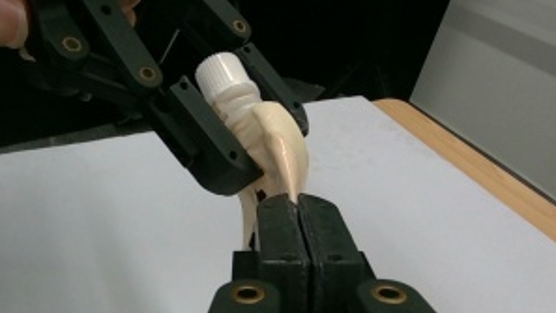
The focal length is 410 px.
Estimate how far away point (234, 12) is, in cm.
16.2
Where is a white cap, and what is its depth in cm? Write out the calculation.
Location: (221, 74)
Opposite edges: (198, 82), (246, 71)
Apparent span = sqrt((246 - 198)^2 + (82 - 71)^2) = 49 px
True span: about 1.7 cm
Depth = focal length * true span / apparent span = 410 * 1.7 / 49 = 14.2 cm
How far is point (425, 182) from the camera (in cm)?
44.9
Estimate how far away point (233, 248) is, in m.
0.35
